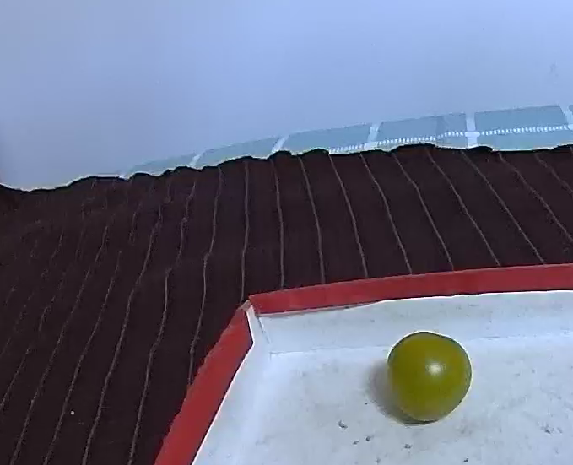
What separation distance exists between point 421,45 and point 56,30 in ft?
1.84

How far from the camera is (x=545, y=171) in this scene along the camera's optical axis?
41.9 centimetres

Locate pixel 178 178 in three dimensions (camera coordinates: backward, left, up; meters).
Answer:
(-0.568, 0.098, 0.051)

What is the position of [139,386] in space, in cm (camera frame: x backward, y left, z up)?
(-31.0, 7.6, -7.5)

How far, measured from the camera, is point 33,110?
1.02 metres

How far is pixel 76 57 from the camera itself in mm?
946

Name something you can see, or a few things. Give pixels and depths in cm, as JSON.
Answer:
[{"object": "dark striped cloth", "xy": [62, 328], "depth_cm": 38.8}, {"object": "shallow red-rimmed tray", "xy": [197, 421], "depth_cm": 23.5}, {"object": "green round fruit", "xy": [429, 376], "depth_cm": 22.7}]

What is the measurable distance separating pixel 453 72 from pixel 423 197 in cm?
43.0

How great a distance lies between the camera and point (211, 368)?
0.25 metres

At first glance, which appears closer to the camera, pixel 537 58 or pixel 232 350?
pixel 232 350

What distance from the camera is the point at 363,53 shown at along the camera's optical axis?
2.670 feet

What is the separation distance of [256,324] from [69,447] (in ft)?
0.36

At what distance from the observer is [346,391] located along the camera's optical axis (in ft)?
0.87

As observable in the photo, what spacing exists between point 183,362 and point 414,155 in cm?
25.7

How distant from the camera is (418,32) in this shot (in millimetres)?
775

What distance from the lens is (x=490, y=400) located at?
23.8 centimetres

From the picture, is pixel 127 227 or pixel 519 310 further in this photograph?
pixel 127 227
